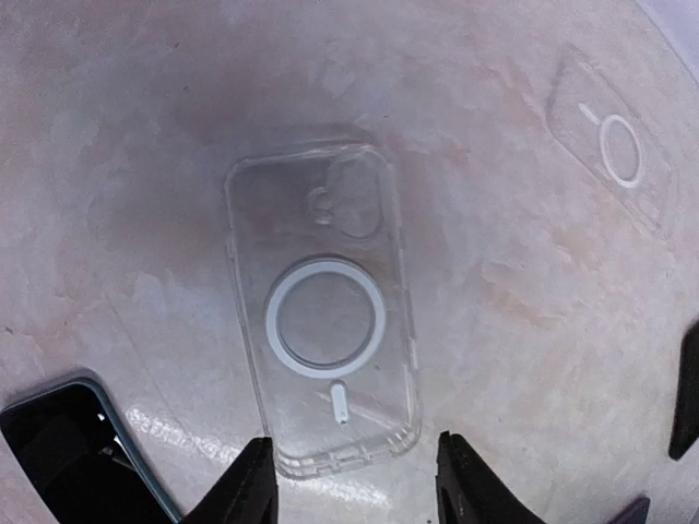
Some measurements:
Find the distance between pixel 236,84 and the camera. Spell it out.
Answer: Sixteen centimetres
Camera-wise, pixel 285,336 or pixel 617,194, which is closer?
Answer: Pixel 285,336
Tell me the distance between the camera and pixel 392,377. Spell it out.
Answer: Nineteen centimetres
What distance separates pixel 600,406 from the camera? Spell it out.
Answer: Twenty-three centimetres
Figure out the depth difference between pixel 382,309 and the closer pixel 108,255
Spell it out.
Answer: Three centimetres
